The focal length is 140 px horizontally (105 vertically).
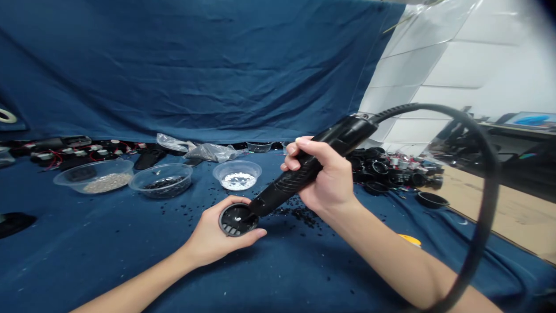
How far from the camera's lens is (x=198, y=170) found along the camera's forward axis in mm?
475

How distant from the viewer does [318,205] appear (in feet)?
0.54

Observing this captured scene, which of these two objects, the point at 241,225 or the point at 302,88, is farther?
the point at 302,88

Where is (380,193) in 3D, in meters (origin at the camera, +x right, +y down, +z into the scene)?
(0.299, 0.144, 0.444)

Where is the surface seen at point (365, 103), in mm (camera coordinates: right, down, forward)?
(366, -301, 631)

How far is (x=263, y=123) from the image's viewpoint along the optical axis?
0.64m

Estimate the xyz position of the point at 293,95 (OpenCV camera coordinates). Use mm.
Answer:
(58, -324, 571)

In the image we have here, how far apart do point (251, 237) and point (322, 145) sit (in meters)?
0.18

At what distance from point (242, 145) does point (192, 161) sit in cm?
24.0

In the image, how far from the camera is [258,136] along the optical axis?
0.67 m

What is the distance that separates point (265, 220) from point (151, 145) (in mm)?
624

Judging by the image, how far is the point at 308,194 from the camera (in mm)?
172

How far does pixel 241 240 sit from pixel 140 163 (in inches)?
20.35

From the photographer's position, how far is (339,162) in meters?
0.13

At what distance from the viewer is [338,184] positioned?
137 mm

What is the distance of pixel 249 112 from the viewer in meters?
0.58

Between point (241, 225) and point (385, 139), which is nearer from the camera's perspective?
point (241, 225)

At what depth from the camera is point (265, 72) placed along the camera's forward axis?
49.8cm

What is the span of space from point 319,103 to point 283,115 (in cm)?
16.3

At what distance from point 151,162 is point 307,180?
0.58 metres
